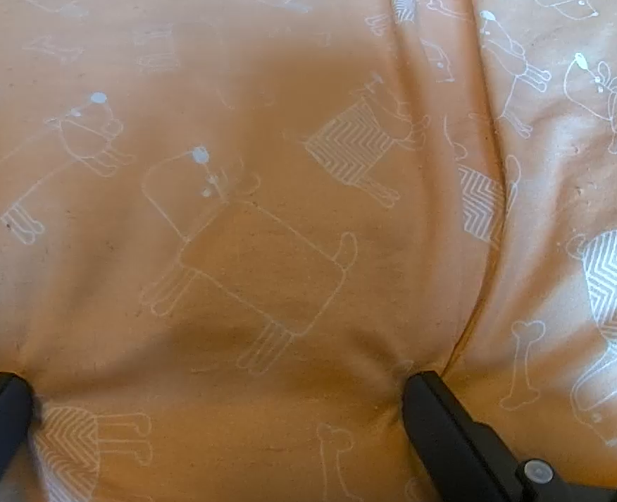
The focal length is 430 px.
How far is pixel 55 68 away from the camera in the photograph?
0.449ft

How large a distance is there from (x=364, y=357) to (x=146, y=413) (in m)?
0.054

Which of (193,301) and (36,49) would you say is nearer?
(193,301)

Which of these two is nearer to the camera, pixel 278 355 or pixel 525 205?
pixel 278 355

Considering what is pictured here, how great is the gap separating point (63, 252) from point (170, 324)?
1.44 inches

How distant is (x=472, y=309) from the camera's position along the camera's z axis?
113 millimetres

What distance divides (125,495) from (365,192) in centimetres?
10.5

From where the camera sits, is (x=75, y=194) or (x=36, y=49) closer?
(x=75, y=194)

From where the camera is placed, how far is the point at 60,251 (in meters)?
0.102

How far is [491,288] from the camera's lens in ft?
0.380

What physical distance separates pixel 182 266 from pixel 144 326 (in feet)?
0.062

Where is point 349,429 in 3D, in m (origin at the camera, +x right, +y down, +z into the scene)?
(0.011, 0.042, 0.097)

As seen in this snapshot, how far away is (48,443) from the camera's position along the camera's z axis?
0.080m

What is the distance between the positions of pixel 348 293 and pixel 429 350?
2.7 centimetres

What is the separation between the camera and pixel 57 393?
0.086 meters

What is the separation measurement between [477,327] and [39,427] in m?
0.115

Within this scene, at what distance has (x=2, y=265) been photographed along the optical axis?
9.5 centimetres

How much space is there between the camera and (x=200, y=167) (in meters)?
0.125

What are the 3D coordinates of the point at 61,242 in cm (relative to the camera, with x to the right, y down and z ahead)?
(-6.6, -0.2, 10.3)

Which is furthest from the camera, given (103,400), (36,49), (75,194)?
(36,49)

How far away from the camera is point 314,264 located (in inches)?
4.58

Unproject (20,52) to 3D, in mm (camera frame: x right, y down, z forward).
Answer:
(-118, -88, 140)

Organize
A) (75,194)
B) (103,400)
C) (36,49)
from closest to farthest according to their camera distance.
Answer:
(103,400) → (75,194) → (36,49)
